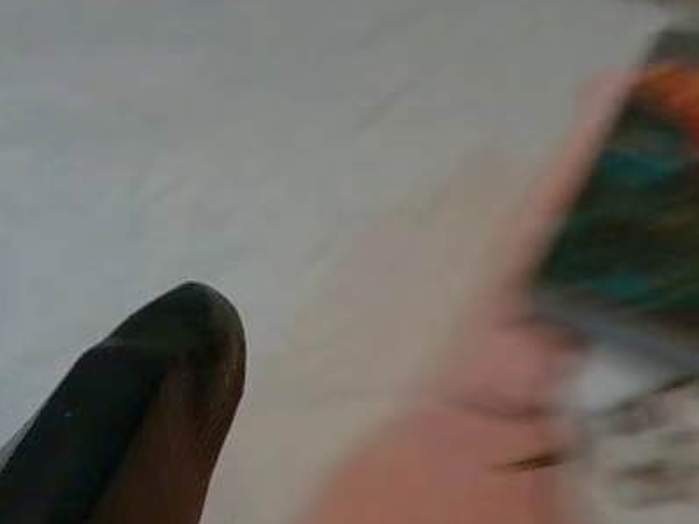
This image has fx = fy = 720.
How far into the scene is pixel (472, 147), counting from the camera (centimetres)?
Approx. 52.5 centimeters.

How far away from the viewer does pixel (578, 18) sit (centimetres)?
Approx. 84.9 centimeters.

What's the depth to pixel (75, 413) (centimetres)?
Approx. 6.9 centimeters.

